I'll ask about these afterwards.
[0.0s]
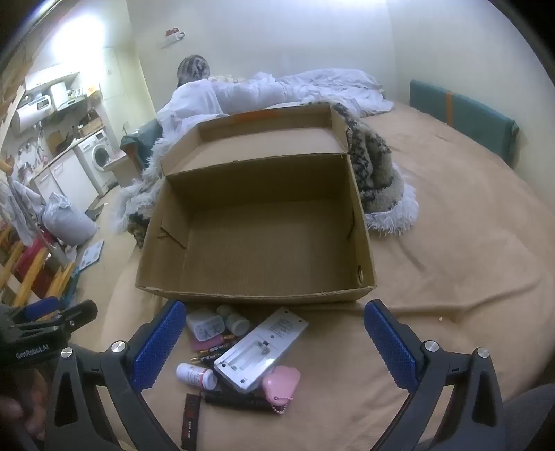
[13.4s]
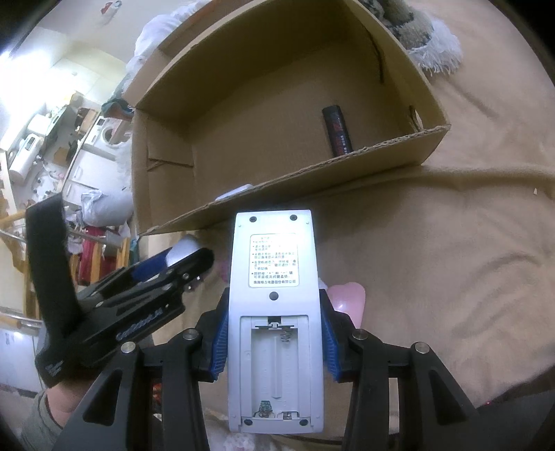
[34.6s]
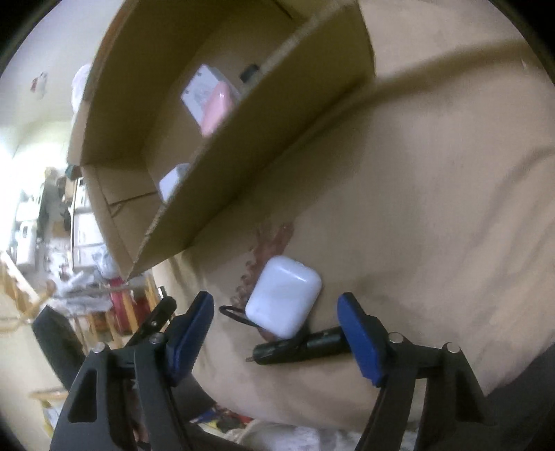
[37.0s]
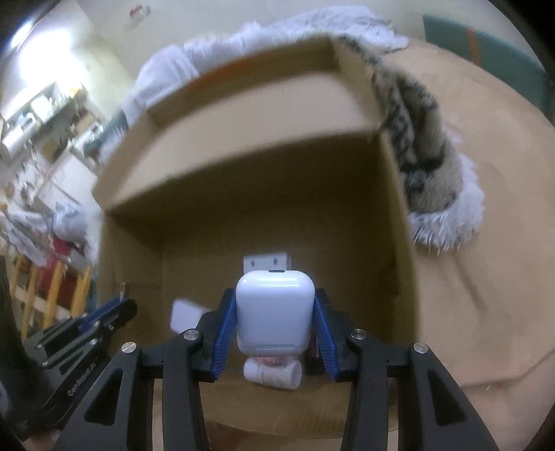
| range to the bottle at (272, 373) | 15 centimeters |
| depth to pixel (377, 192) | 15 centimeters |
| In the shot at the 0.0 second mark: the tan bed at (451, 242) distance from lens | 29 centimeters |
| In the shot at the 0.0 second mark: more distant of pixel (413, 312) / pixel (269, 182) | pixel (269, 182) |
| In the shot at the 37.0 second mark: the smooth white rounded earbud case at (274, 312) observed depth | 11 centimeters |
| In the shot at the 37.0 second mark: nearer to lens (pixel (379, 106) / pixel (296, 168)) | pixel (379, 106) |
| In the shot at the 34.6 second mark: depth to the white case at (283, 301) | 13 centimeters |
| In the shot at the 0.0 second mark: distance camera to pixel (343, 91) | 111 centimeters |
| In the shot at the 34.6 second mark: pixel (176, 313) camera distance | 28 centimeters |
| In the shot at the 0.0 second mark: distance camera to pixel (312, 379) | 21 centimeters |
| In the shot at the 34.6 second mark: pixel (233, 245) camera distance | 18 centimeters |
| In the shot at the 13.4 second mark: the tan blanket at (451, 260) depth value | 12 centimeters |
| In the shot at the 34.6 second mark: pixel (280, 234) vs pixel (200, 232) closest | pixel (280, 234) |
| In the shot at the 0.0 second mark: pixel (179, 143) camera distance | 34 centimeters |
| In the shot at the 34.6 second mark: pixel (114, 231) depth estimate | 21 centimeters |
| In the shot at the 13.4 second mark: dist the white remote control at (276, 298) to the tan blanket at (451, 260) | 14 centimeters |
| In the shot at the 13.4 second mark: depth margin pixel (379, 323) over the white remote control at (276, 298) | 4 centimeters |
